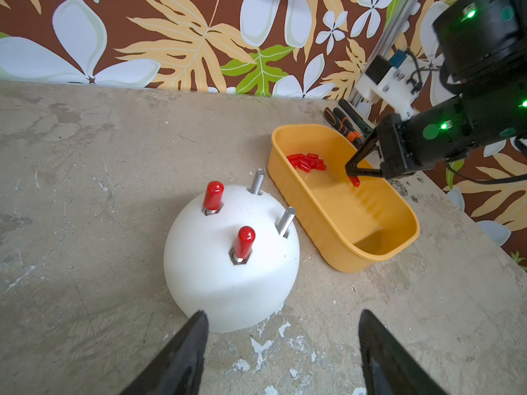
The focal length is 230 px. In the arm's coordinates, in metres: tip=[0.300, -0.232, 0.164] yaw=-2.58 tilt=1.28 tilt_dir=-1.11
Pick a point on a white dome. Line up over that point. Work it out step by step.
White dome: at (209, 278)
Where the gripper would land: (227, 385)
Gap right in the image ≈ -0.035 m
Gap up in the image ≈ 0.038 m
Image right, in the arm's axes = (cos(yaw), sin(yaw)) = (cos(-2.58), sin(-2.58)) = (-0.846, -0.533)
Image up, in the arm's axes = (-sin(yaw), cos(yaw)) = (0.533, -0.846)
Move = gap right × image right + gap up × image up = -0.035 × (-0.846, -0.533) + 0.038 × (0.533, -0.846) = (0.050, -0.013) m
New position = tip + move = (0.300, -0.232) + (0.050, -0.013) = (0.350, -0.245) m
Distance to move = √(0.050² + (-0.013)²) = 0.052 m
Already lined up (within 0.02 m)? 0.052 ≥ 0.02, so no
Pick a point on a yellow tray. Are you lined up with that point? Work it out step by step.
Yellow tray: at (346, 257)
Where the gripper would land: (227, 385)
Gap right in the image ≈ 0.116 m
Gap up in the image ≈ 0.116 m
Image right, in the arm's axes = (cos(yaw), sin(yaw)) = (cos(-2.58), sin(-2.58)) = (-0.846, -0.533)
Image up, in the arm's axes = (-sin(yaw), cos(yaw)) = (0.533, -0.846)
Move = gap right × image right + gap up × image up = 0.116 × (-0.846, -0.533) + 0.116 × (0.533, -0.846) = (-0.036, -0.160) m
New position = tip + move = (0.300, -0.232) + (-0.036, -0.160) = (0.264, -0.392) m
Distance to move = √((-0.036)² + (-0.160)²) = 0.164 m
Lined up (within 0.02 m)? 0.164 ≥ 0.02, so no
